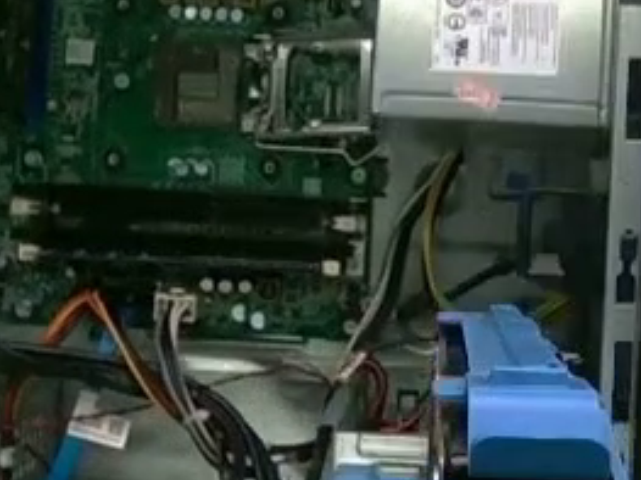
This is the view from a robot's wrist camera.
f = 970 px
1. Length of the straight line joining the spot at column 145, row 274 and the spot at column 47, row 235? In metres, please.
roughly 0.049 metres
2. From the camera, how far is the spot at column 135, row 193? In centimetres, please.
roughly 47.2 centimetres
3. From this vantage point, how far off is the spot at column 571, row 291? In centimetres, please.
roughly 45.6 centimetres
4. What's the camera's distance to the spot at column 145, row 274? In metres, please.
roughly 0.468 metres
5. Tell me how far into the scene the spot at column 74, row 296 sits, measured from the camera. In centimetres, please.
roughly 47.5 centimetres
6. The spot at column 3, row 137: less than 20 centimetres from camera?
no
